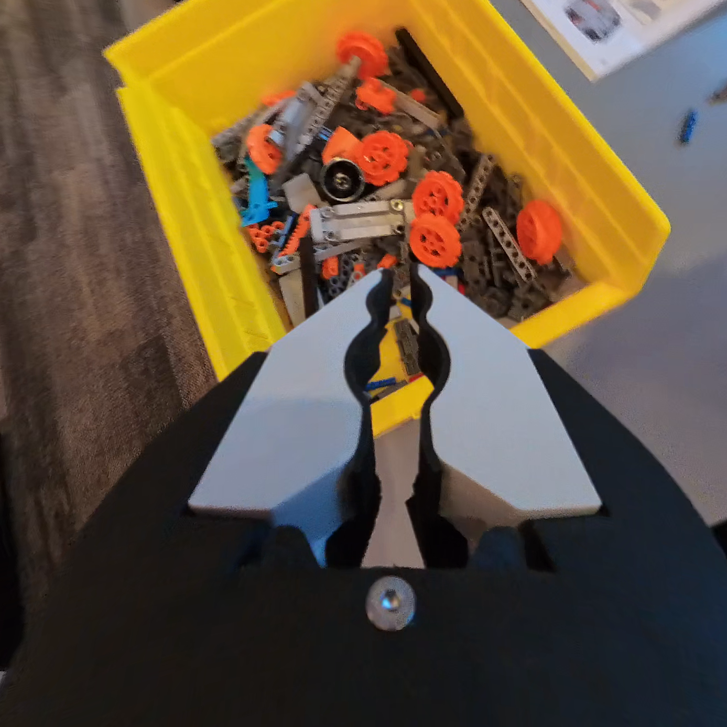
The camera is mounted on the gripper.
depth at the yellow bin at (603,165): 17.9 centimeters
depth of the surface at (15,497): 127.2 centimeters
lens-to-surface at (544,73) distance: 18.5 centimeters
